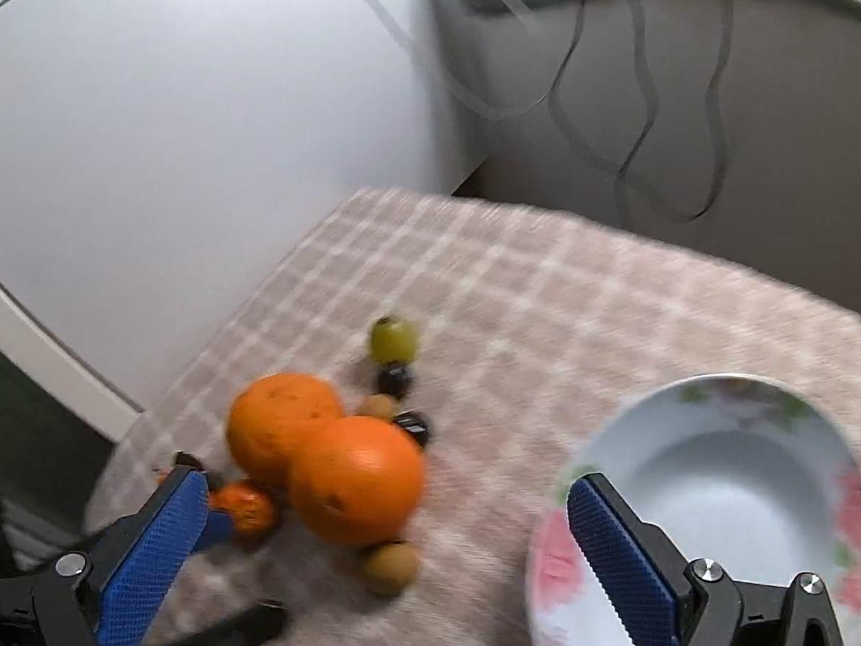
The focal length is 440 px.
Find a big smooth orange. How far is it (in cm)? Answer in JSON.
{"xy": [358, 473], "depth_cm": 18.2}
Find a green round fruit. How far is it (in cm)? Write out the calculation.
Position in the image: (394, 334)
Opposite edges: (369, 340), (417, 340)
Size in the image = 417 - 369 = 48 px
True size: about 3.1 cm
Distance from the camera = focal length * true size / size in the image = 440 * 3.1 / 48 = 28.4 cm
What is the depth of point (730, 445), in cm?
16.1
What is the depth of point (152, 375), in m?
0.400
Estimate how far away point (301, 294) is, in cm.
39.2
